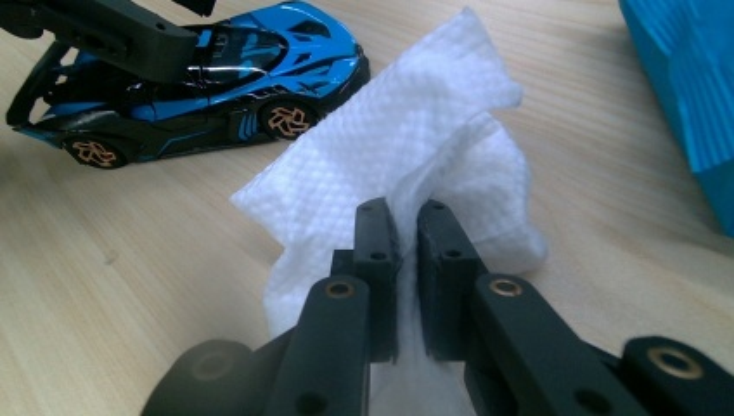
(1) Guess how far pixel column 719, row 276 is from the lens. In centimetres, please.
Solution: 10.4 centimetres
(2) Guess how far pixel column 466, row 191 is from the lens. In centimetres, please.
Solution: 9.6 centimetres
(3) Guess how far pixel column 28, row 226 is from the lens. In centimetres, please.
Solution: 16.5 centimetres
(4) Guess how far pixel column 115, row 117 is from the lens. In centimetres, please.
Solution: 15.2 centimetres
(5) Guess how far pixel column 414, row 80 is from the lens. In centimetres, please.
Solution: 9.3 centimetres
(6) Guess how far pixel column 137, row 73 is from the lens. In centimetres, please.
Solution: 13.3 centimetres
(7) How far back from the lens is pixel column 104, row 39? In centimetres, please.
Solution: 11.9 centimetres
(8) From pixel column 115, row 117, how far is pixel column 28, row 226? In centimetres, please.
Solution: 6.7 centimetres
